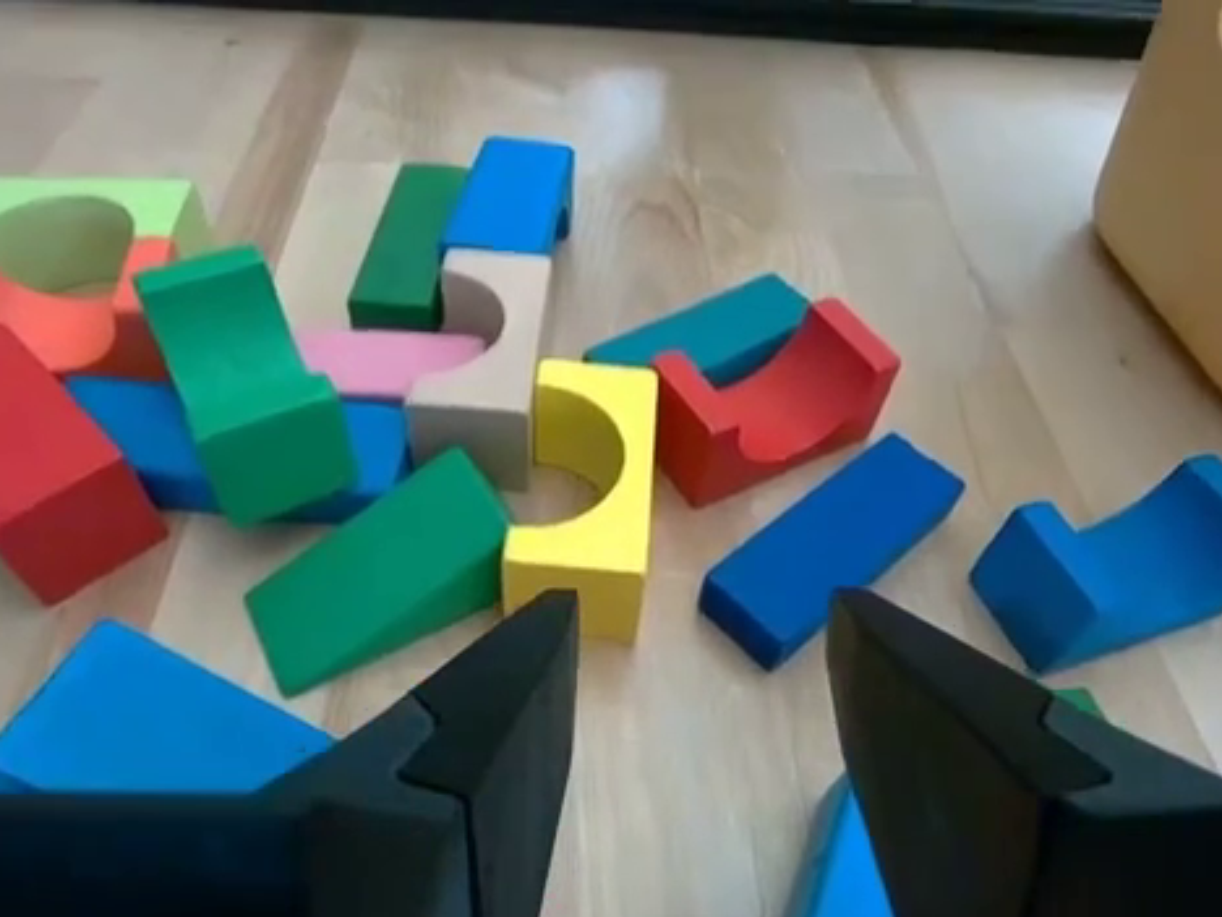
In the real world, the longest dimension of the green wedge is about 6.0 cm.
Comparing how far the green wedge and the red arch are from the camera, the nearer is the green wedge.
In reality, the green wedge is 3.2 cm wide.
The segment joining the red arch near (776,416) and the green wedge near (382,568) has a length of 11.0 cm.
